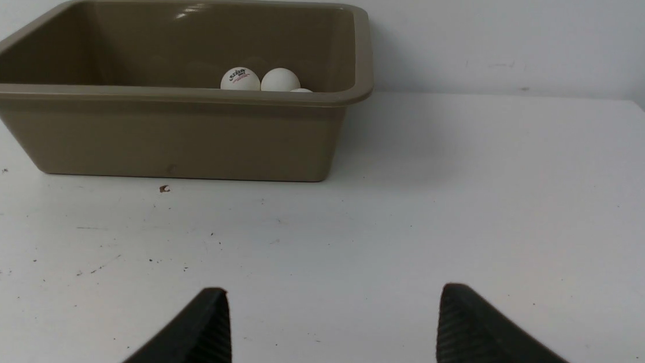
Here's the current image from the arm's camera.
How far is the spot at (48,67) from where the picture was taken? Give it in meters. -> ~0.469 m
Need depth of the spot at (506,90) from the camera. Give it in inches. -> ~23.0 in
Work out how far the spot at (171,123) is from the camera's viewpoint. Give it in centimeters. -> ~38.0 cm
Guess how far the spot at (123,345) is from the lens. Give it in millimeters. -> ~294 mm
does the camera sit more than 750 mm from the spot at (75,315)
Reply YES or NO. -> NO
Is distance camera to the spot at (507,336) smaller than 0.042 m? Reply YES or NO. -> NO
